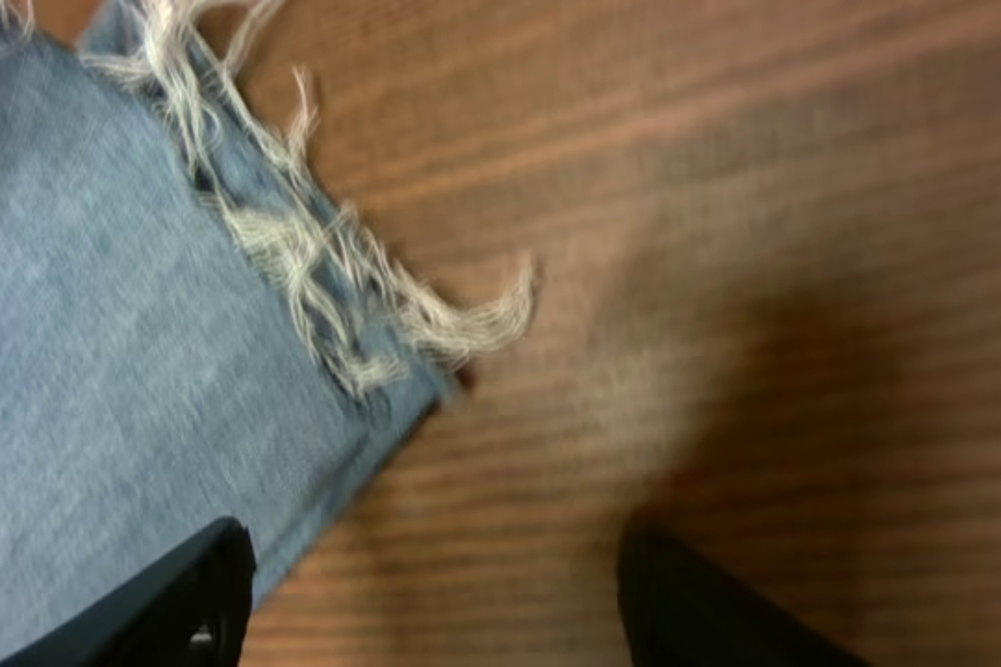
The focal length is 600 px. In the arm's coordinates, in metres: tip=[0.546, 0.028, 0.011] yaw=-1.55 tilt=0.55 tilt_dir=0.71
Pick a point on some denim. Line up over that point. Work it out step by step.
Denim: at (95, 401)
Where the gripper would land: (471, 515)
Gap right in the image ≈ -0.102 m
Gap up in the image ≈ 0.016 m
Image right, in the arm's axes = (cos(yaw), sin(yaw)) = (cos(-1.55), sin(-1.55)) = (0.021, -1.000)
Image up, in the arm's axes = (-sin(yaw), cos(yaw)) = (1.000, 0.021)
Move = gap right × image right + gap up × image up = -0.102 × (0.021, -1.000) + 0.016 × (1.000, 0.021) = (0.014, 0.102) m
Target = tip + move = (0.546, 0.028) + (0.014, 0.102) = (0.560, 0.130) m
Distance to move = √(0.014² + 0.102²) = 0.103 m
Lined up already (within 0.02 m)? 0.103 ≥ 0.02, so no
